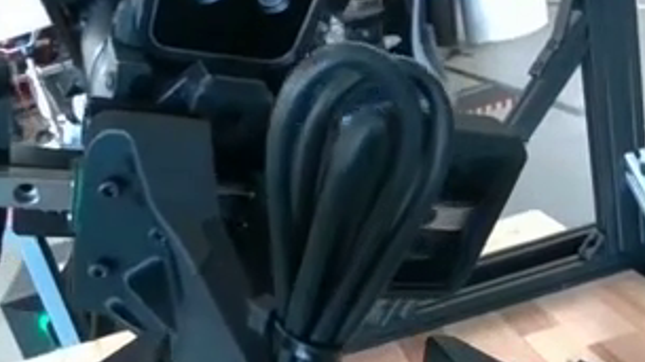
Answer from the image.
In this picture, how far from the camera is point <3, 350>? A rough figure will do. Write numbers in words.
Two hundred seventy-six centimetres.
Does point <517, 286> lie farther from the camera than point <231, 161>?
Yes.
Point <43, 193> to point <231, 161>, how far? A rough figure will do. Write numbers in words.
Five centimetres.
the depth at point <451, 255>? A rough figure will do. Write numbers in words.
Twenty-three centimetres.
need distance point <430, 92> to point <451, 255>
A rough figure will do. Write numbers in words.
Thirteen centimetres.
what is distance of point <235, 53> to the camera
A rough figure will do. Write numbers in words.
Twenty centimetres.
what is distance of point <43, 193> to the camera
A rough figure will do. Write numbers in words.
Seventeen centimetres.
